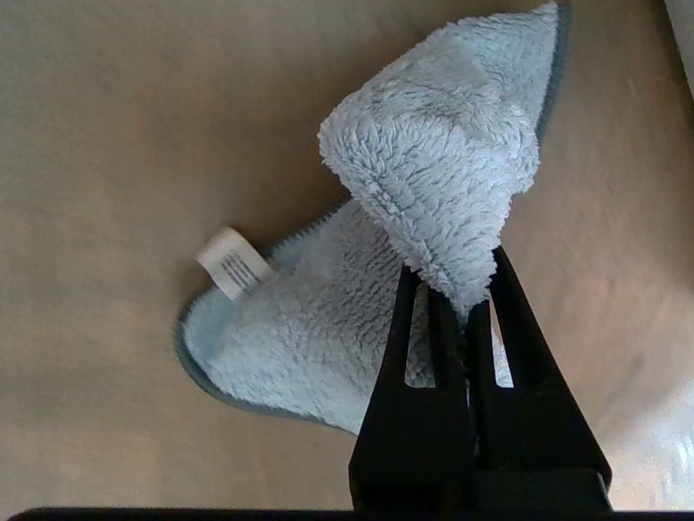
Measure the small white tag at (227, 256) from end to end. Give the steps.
Real span: about 2.6 cm
Edges: (211, 238), (252, 286)
Span in pixels = sqrt((252 - 211)^2 + (286 - 238)^2) = 63 px
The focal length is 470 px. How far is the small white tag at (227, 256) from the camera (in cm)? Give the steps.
Depth = focal length * real span / span in pixels = 470 * 2.6 / 63 = 19.4 cm
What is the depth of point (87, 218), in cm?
16.9
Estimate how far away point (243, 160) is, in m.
0.18
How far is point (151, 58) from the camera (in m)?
0.16
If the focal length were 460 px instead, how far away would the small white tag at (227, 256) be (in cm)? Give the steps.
Depth = focal length * real span / span in pixels = 460 * 2.6 / 63 = 19.0 cm
